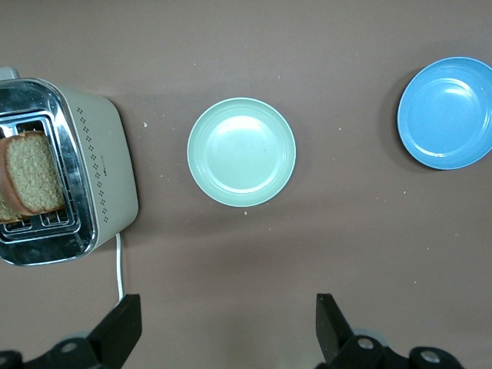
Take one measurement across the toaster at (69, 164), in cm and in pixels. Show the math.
True size ≈ 24.1 cm
Opposite edges: (69, 88), (69, 260)
Apparent size = 260 − 88 = 172 px
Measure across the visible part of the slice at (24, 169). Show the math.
True size ≈ 10.1 cm
Opposite edges: (15, 135), (36, 213)
Apparent size = √((36 − 15)² + (213 − 135)²) = 81 px
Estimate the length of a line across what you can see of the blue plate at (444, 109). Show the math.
True size ≈ 19.2 cm
Opposite edges: (444, 59), (444, 168)
Apparent size = 168 − 59 = 109 px
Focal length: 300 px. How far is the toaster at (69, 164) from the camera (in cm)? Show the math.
Distance from the camera = focal length × true size ÷ apparent size = 300 × 24.1 ÷ 172 = 42.0 cm
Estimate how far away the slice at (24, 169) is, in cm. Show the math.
Distance from the camera = focal length × true size ÷ apparent size = 300 × 10.1 ÷ 81 = 37.4 cm
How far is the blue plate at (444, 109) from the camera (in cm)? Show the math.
Distance from the camera = focal length × true size ÷ apparent size = 300 × 19.2 ÷ 109 = 52.8 cm
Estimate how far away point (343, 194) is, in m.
0.579
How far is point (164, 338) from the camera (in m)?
0.633
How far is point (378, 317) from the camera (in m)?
0.620
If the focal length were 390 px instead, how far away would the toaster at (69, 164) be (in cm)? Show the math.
Distance from the camera = focal length × true size ÷ apparent size = 390 × 24.1 ÷ 172 = 54.6 cm
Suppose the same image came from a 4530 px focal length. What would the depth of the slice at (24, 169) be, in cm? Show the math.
Distance from the camera = focal length × true size ÷ apparent size = 4530 × 10.1 ÷ 81 = 564.9 cm
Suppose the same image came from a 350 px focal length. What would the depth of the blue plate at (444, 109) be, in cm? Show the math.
Distance from the camera = focal length × true size ÷ apparent size = 350 × 19.2 ÷ 109 = 61.7 cm
